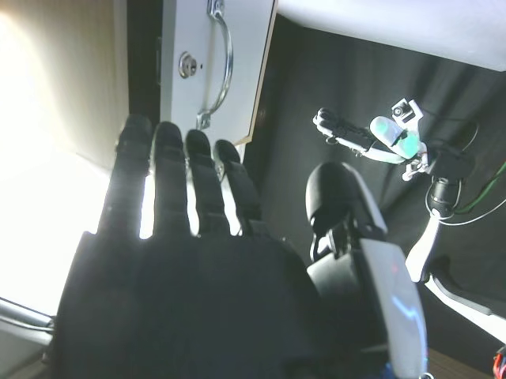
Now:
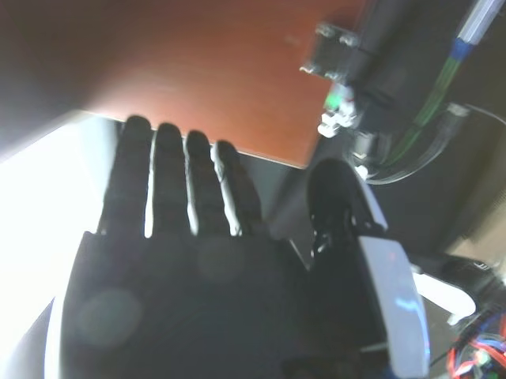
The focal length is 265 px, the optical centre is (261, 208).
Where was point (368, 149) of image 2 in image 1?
[442, 193]
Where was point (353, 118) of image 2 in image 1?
[427, 165]
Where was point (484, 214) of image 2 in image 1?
out of view
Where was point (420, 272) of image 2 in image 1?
[487, 313]
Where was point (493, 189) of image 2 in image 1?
out of view
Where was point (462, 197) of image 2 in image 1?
out of view
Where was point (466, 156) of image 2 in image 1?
out of view
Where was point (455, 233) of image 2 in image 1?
out of view
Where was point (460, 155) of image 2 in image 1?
out of view
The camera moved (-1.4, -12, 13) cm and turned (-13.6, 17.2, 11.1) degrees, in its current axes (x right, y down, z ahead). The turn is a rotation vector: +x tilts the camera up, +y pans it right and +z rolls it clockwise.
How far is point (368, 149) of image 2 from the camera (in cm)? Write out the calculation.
Match in image 1: (442, 193)
Lens distortion: small
With the camera's turn undone = (442, 193) rotated by (13.6, -17.2, -11.1) degrees = (338, 109)
Shift in y = 109 - 149 = -40 px
Pixels from centre = 109 - 208 = -99 px
Depth = (focal length · move down - pixels from centre · move ahead) / shift = (265 · (-12) - (-99) · 13) / (-40) = (-3180 - (-1287)) / (-40) = -1893 / (-40) = 47.3 cm
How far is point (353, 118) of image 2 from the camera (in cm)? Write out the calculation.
Match in image 1: (427, 165)
Lens distortion: small
With the camera's turn undone = (427, 165) rotated by (13.6, -17.2, -11.1) degrees = (323, 83)
Shift in y = 83 - 118 = -35 px
Pixels from centre = 83 - 208 = -125 px
Depth = (focal length · move down - pixels from centre · move ahead) / shift = (265 · (-12) - (-125) · 13) / (-35) = (-3180 - (-1625)) / (-35) = -1555 / (-35) = 44.4 cm
